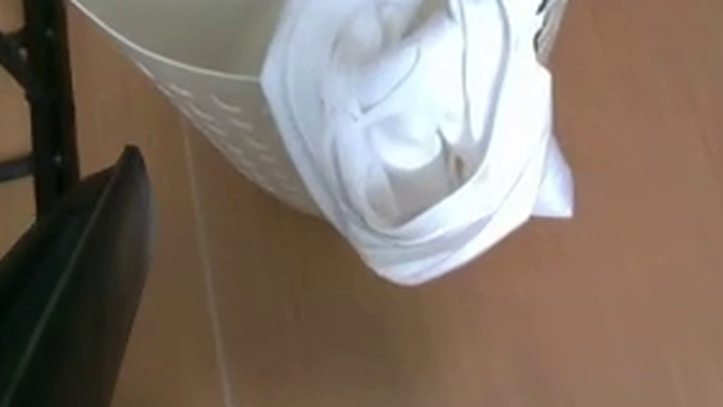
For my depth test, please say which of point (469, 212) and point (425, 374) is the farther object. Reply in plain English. Measured from the camera, the farther of point (469, 212) and point (425, 374) is point (425, 374).
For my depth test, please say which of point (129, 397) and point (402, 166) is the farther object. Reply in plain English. Measured from the camera, the farther of point (129, 397) and point (402, 166) is point (129, 397).
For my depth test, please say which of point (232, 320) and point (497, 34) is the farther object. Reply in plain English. Measured from the camera, the farther of point (232, 320) and point (497, 34) is point (232, 320).
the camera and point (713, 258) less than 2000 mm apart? Yes.
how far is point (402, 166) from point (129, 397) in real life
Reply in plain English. distance from point (129, 397) to point (402, 166) is roughly 403 mm
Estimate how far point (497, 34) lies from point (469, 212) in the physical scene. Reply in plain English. Straight-line distance, point (469, 212) to point (497, 34): 98 mm.
